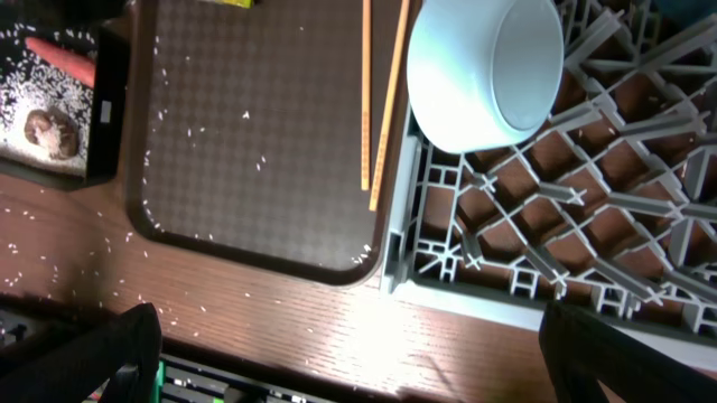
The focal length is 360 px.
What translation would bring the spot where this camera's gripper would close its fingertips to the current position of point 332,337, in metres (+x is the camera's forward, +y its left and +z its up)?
(0.275, 0.023, -0.106)

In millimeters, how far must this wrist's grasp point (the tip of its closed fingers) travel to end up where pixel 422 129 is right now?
169

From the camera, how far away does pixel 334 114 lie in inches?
13.69

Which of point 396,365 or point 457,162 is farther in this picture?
point 396,365

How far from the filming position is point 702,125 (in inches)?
8.29

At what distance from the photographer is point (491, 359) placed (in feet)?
1.092

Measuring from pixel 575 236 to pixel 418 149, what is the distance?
0.160 metres

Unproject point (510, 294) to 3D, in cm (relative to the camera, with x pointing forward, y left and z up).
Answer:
(31.2, -13.4, -8.2)

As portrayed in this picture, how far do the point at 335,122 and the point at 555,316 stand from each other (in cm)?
28.9

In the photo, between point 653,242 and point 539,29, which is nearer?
point 539,29

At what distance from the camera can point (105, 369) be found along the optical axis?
0.071m

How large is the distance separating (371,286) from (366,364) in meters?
0.082

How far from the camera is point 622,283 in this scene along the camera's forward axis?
0.840 feet

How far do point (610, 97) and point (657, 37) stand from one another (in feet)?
0.174

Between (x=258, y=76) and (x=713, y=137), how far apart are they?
38.0cm

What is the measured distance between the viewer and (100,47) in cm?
37.0

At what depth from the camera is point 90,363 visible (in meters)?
0.068

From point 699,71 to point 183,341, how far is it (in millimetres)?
541

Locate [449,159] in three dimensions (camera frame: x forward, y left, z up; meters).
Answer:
(0.318, -0.083, 0.035)

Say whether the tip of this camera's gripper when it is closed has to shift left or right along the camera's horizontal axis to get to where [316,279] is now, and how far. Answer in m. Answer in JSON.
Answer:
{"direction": "left", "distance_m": 0.038}

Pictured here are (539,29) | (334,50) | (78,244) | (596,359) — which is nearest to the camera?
(596,359)

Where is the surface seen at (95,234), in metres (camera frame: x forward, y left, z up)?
(0.435, 0.313, -0.042)

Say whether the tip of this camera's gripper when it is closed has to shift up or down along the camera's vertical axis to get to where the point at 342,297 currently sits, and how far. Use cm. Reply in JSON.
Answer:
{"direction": "down", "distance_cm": 6.3}

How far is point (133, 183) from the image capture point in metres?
0.407

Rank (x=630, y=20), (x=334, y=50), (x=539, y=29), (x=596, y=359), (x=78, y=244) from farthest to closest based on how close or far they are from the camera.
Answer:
(x=78, y=244) → (x=334, y=50) → (x=630, y=20) → (x=539, y=29) → (x=596, y=359)

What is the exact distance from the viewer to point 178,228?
403 millimetres

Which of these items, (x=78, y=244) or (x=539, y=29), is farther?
(x=78, y=244)
